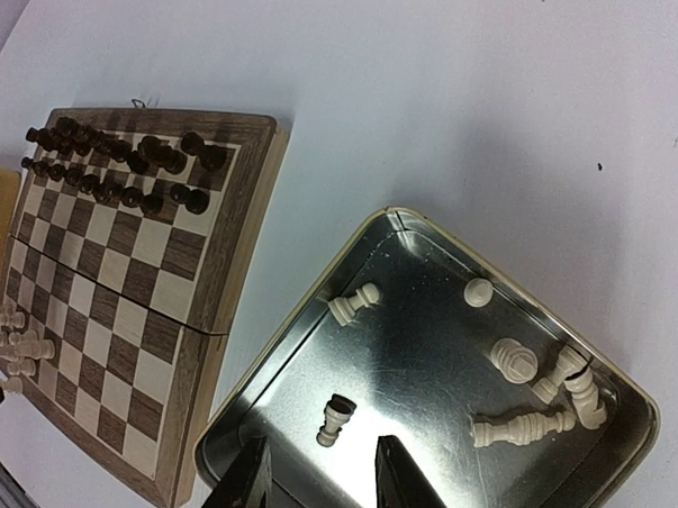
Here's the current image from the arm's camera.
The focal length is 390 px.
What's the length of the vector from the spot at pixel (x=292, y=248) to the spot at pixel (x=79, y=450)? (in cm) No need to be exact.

That's roughly 28cm.

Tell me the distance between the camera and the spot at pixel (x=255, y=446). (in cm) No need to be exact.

It's about 9cm away.

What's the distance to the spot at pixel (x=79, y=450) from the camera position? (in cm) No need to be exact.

Estimated at 27cm.

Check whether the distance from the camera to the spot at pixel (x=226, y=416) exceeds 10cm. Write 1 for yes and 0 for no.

1

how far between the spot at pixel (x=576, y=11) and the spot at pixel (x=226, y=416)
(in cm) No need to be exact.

That's roughly 37cm.

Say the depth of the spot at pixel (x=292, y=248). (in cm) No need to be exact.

Approximately 25cm.

